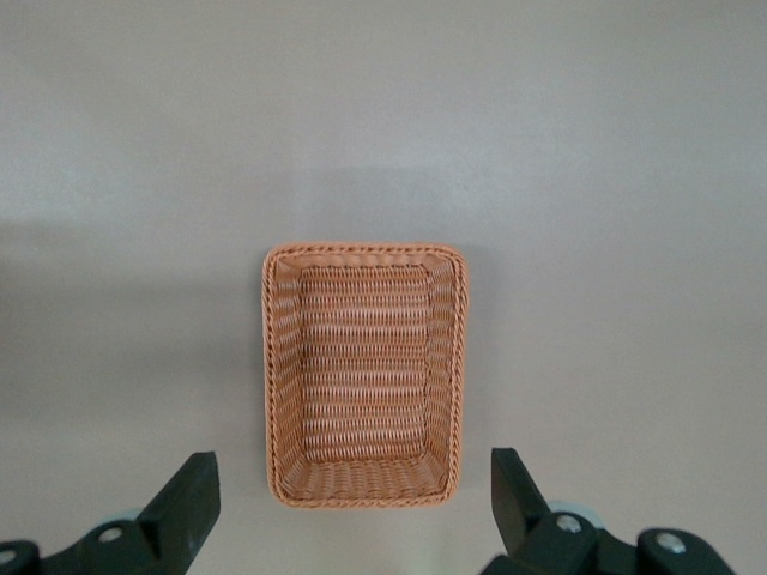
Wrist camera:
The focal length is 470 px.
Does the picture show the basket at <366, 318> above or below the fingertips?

Above.

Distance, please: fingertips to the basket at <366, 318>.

44.6 centimetres.

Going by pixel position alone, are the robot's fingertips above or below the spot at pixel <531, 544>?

Above.

